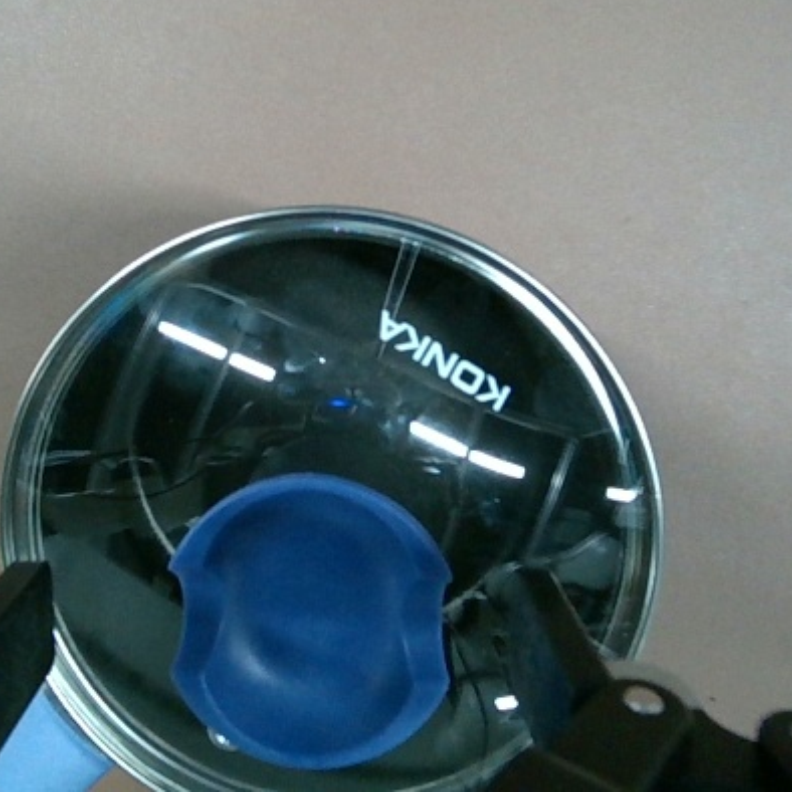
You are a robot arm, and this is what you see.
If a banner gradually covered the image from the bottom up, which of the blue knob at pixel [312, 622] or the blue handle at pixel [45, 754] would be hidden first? The blue handle.
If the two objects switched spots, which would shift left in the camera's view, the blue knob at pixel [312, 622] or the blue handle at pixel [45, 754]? The blue knob.
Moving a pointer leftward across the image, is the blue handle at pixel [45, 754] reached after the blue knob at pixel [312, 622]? Yes.
